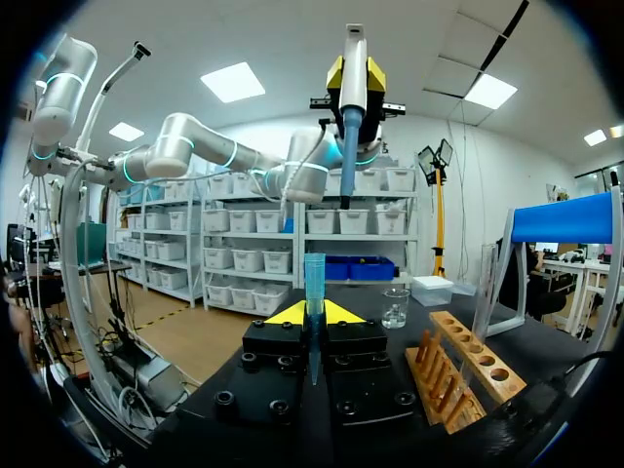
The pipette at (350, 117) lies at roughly 0.15 m from the camera.
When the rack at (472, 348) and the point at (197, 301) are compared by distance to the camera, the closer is the rack at (472, 348).
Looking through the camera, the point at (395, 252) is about 2.33 m away.
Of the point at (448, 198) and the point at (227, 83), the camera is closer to the point at (227, 83).
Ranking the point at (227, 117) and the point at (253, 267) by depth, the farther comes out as the point at (227, 117).
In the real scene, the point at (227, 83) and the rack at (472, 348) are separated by 2.63 m, point to point.
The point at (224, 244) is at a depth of 2.62 m.
